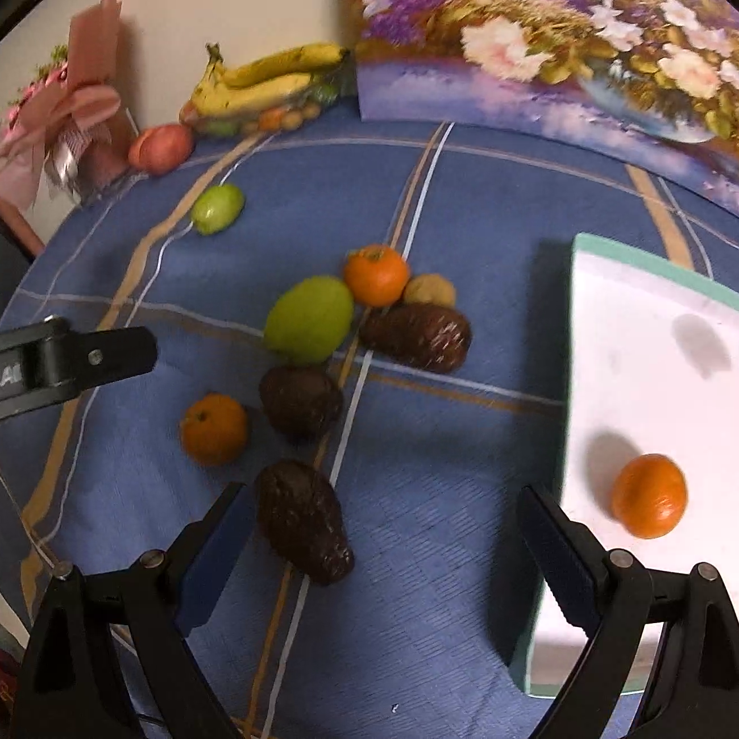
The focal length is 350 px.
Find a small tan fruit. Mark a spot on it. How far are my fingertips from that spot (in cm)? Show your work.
Where the fingertips would meet: pixel (386, 486), depth ≈ 12.9 cm
Small tan fruit: pixel (429, 290), depth ≈ 17.0 cm
Ahead = object depth − fingertip depth = 17.0 − 12.9 = 4.1 cm
Right of the fingertips ≈ 2.2 cm
Down from the fingertips ≈ -8.7 cm
Straight-line distance = √(ahead² + right² + down²) = √(4.1² + 2.2² + (-8.7)²) = 9.9 cm
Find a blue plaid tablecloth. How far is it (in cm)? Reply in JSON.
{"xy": [442, 626], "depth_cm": 12.5}
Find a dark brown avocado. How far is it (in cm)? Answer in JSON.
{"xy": [303, 523], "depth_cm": 12.5}
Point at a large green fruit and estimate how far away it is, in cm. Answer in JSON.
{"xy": [308, 320], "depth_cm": 15.8}
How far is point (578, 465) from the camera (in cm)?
14.4
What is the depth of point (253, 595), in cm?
13.7
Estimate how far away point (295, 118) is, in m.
0.295
